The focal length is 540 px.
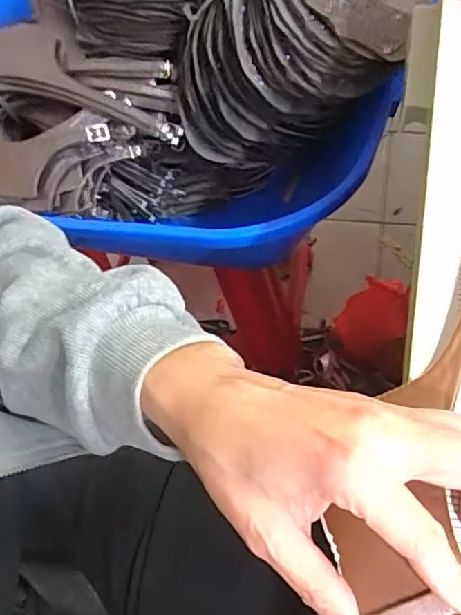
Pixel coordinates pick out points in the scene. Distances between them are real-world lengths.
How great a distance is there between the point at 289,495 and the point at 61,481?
19.4 centimetres

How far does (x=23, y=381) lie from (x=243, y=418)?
0.133 m

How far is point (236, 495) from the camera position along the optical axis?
0.198m

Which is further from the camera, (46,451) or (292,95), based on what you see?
(292,95)

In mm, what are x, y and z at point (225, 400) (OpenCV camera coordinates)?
(-1, 38, 212)

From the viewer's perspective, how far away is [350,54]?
1.678 ft

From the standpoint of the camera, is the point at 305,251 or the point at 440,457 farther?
the point at 305,251

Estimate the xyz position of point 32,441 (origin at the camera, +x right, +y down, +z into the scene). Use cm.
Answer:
(-11.0, 8.0, 32.1)

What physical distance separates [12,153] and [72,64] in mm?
117

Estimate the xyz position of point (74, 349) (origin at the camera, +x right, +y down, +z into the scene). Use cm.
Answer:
(-6.6, 2.1, 24.9)

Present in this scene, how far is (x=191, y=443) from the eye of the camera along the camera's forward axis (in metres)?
0.210

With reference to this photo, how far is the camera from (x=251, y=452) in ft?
0.638

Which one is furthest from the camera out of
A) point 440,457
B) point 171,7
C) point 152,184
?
point 152,184

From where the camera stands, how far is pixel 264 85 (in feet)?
1.807

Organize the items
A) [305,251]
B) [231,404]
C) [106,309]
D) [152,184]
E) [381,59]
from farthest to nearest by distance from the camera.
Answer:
[305,251]
[152,184]
[381,59]
[106,309]
[231,404]

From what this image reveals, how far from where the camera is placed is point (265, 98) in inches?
22.02

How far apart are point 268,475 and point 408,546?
0.056 meters

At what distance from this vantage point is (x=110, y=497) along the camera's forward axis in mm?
338

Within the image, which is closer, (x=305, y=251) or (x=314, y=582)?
(x=314, y=582)

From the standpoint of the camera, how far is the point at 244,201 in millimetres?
718

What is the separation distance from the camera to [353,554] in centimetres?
21.0
